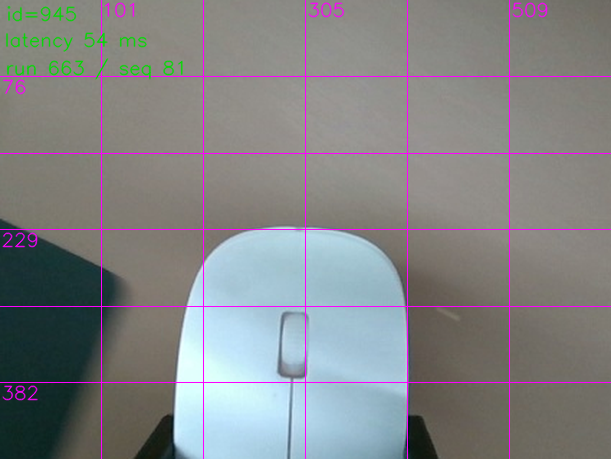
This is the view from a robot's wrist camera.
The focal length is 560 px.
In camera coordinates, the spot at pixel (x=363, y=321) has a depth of five inches.
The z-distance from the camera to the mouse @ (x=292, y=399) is five inches.
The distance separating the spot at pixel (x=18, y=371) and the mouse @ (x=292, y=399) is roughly nine inches.
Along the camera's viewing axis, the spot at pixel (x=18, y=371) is twelve inches out.
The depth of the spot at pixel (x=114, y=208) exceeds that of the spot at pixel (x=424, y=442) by six inches.
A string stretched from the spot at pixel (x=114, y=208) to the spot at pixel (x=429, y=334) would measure seven inches.
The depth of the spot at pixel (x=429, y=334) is eleven inches.
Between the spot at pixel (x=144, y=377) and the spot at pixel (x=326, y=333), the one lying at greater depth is the spot at pixel (x=144, y=377).
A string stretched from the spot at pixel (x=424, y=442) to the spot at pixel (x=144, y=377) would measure eight inches.
